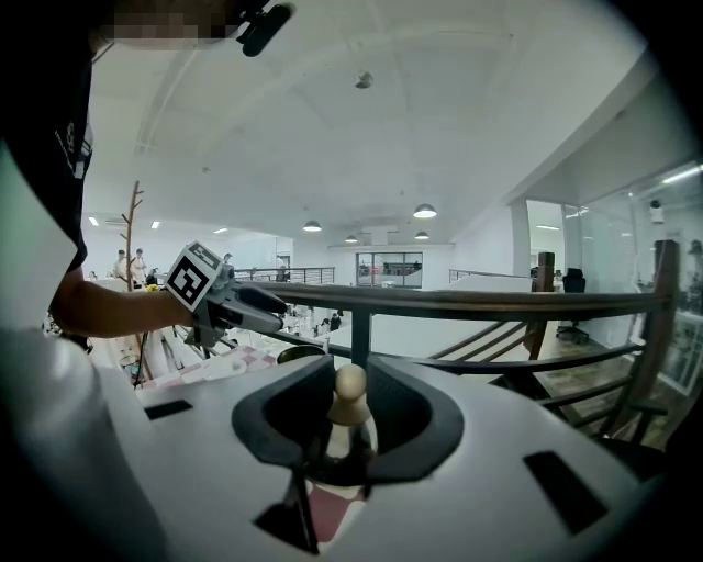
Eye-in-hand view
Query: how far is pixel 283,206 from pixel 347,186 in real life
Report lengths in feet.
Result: About 7.0 feet.
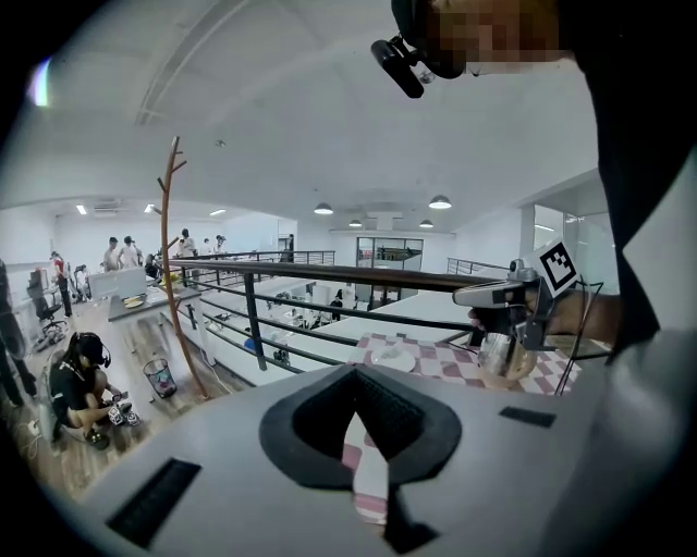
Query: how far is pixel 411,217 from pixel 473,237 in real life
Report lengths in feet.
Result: About 8.8 feet.
